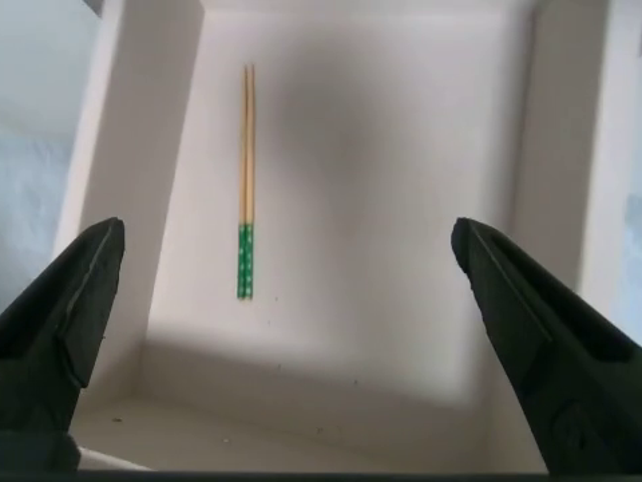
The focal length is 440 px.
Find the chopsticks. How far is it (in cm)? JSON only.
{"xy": [245, 174], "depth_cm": 45.3}
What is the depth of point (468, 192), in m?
0.374
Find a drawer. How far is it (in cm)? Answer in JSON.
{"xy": [130, 174], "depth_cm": 40.3}
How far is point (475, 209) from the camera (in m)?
0.369
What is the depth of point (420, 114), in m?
0.388
